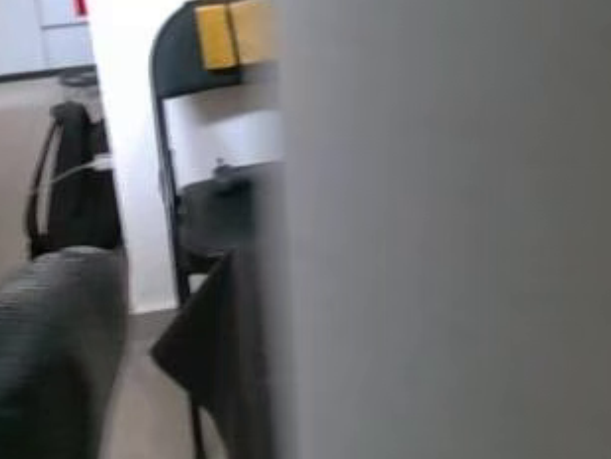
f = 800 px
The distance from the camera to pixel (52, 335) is 75 mm.
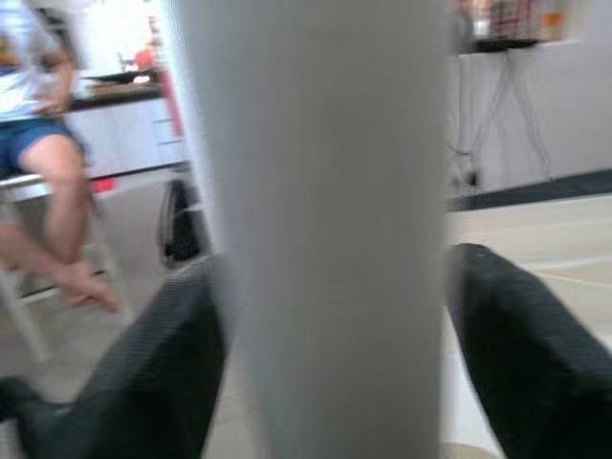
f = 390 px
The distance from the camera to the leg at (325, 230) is 58 mm.
